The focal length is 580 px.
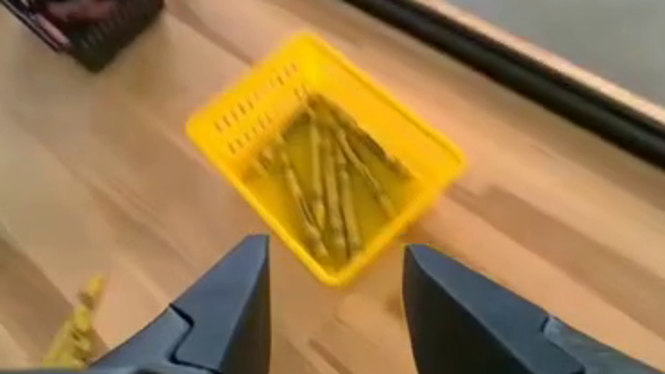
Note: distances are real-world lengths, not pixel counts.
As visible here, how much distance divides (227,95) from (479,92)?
0.606 ft

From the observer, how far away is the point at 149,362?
6.1 centimetres

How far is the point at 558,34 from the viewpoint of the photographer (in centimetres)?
150.3

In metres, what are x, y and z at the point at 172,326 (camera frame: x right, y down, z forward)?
(-0.019, 0.017, 0.069)

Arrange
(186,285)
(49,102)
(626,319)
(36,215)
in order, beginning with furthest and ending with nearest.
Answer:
(49,102) → (36,215) → (186,285) → (626,319)

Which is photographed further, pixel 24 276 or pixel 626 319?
pixel 24 276

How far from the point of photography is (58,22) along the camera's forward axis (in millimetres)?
517

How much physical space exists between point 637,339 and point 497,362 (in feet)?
1.063

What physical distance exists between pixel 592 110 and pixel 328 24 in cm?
21.3

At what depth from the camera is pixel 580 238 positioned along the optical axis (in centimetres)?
37.7

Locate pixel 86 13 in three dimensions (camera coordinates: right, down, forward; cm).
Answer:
(-22.8, -16.1, 51.6)

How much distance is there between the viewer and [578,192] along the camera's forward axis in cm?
39.0

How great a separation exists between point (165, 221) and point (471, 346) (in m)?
0.369

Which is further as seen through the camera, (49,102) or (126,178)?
(49,102)

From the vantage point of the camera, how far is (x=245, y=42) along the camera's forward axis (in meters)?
0.483

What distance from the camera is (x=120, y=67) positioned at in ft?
1.607

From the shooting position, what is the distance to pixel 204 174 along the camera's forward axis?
0.432 m

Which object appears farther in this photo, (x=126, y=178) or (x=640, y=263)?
(x=126, y=178)

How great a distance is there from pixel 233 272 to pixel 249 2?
0.455m

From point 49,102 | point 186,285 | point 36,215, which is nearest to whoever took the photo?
point 186,285

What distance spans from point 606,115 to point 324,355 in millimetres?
245

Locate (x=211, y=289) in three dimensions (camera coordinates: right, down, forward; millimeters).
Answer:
(-17, 14, 81)

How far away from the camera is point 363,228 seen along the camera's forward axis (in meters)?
0.393
